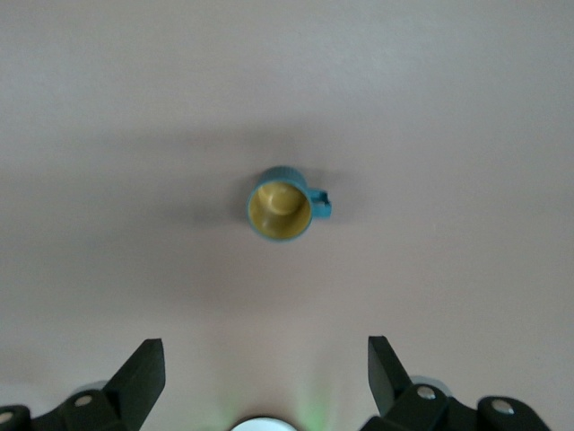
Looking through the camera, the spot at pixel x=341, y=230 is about 0.537 m away.
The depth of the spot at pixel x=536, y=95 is 0.461 m.
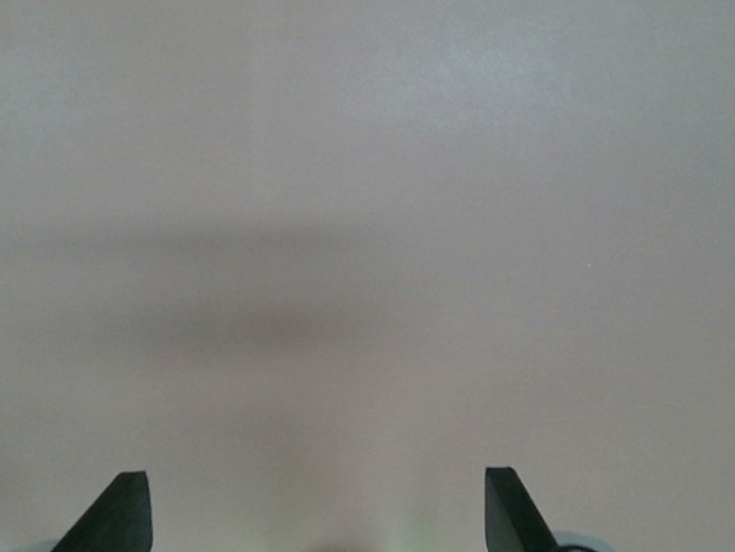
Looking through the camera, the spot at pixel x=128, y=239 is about 0.630 m away.
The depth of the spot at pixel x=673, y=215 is 0.614 m.
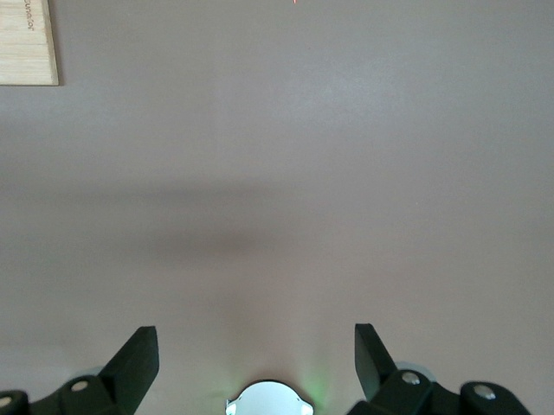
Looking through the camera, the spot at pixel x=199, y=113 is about 0.601 m away.
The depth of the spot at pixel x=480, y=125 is 0.588 m.
